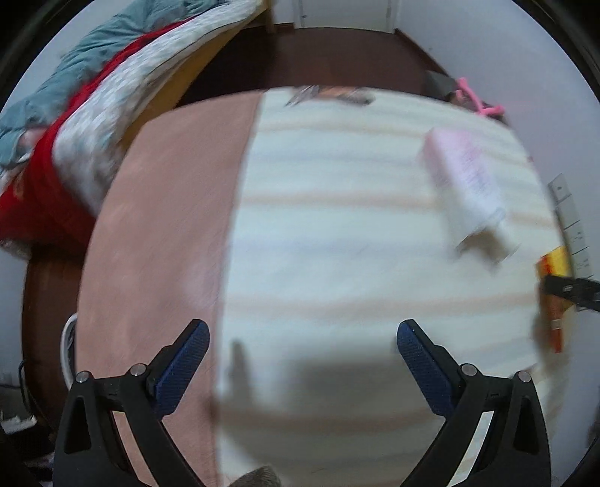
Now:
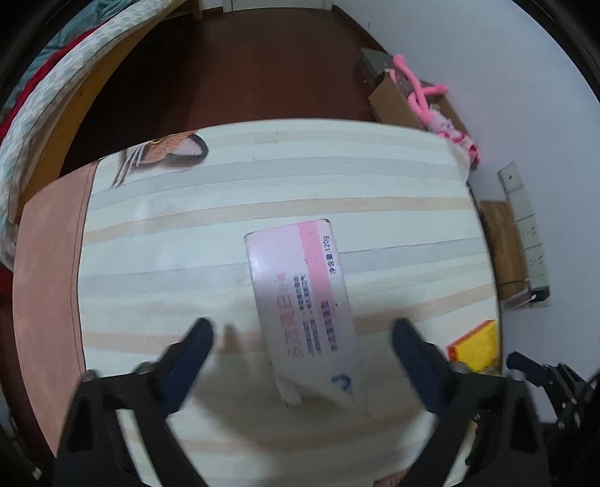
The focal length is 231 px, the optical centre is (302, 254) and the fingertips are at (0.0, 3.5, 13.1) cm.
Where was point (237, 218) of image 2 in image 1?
[408, 135]
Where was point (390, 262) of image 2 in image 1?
[497, 182]
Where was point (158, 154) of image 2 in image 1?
[331, 94]
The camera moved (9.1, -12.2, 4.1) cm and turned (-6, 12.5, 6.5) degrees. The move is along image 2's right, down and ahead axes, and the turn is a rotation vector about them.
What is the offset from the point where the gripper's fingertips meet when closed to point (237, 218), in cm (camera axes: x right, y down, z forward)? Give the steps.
Same point in image 1: (408, 135)
Lens distortion: too large to triangulate
Depth ≈ 15.1 cm
Right of the camera ≈ -4.4 cm
Down from the camera ≈ -2.4 cm
From the fingertips = (right, down, depth) − fingertips = (-4.4, -2.4, 15.1) − (0.0, 3.5, 13.1) = (-4.4, -5.9, 2.0) cm
Between the fingers? no
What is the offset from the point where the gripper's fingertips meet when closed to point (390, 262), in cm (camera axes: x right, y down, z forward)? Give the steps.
Same point in image 1: (497, 182)
Lens distortion: too large to triangulate
Depth ≈ 15.6 cm
Right of the camera ≈ 6.3 cm
Down from the camera ≈ 0.6 cm
From the fingertips = (right, down, depth) − fingertips = (6.3, 0.6, 15.6) − (0.0, 3.5, 13.1) = (6.3, -2.9, 2.5) cm
Between the fingers? no
